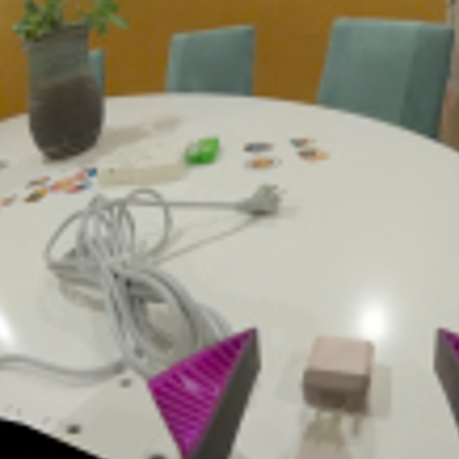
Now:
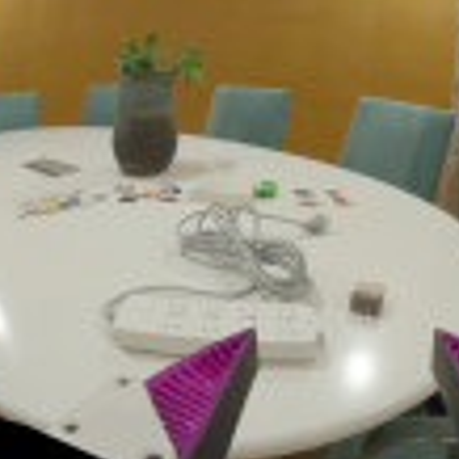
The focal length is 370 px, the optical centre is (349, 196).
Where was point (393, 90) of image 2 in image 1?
[377, 16]
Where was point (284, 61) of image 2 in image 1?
[253, 0]
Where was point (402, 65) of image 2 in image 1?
out of view
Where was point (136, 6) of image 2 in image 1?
out of view
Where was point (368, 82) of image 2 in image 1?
[348, 10]
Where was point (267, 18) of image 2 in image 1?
out of view
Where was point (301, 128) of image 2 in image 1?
[280, 69]
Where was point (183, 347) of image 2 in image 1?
out of view
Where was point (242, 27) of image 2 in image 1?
out of view
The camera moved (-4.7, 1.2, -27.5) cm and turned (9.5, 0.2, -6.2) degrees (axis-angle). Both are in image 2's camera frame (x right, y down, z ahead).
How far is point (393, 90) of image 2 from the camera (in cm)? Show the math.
In image 1: (377, 16)
Lens distortion: too large to triangulate
Depth ≈ 270.5 cm
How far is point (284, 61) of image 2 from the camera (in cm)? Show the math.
In image 1: (253, 0)
Lens distortion: too large to triangulate
Depth ≈ 290.5 cm
